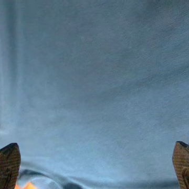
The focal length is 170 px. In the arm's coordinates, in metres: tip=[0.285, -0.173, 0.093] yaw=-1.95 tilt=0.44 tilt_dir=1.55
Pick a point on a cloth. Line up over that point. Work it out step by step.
Cloth: pixel (102, 79)
Going straight down, the gripper lands at: (137, 77)
Error right in the picture: about -0.039 m
Error up in the picture: about -0.011 m
Picture right, in the arm's axes = (cos(yaw), sin(yaw)) = (cos(-1.95), sin(-1.95)) = (-0.370, -0.929)
Picture up, in the arm's axes = (-sin(yaw), cos(yaw)) = (0.929, -0.370)
Move = error right * picture right + error up * picture up = -0.039 * (-0.370, -0.929) + (-0.011) * (0.929, -0.370) = (0.004, 0.040) m
Goal = tip + move = (0.285, -0.173) + (0.004, 0.040) = (0.289, -0.133) m
Length of the move = sqrt(0.004^2 + 0.040^2) = 0.040 m
Lined up already (within 0.02 m)? 0.040 >= 0.02, so no
